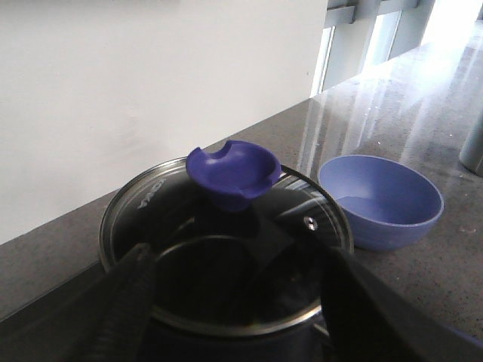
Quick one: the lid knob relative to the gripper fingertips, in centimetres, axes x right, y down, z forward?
[-0.3, -2.8, 12.9]
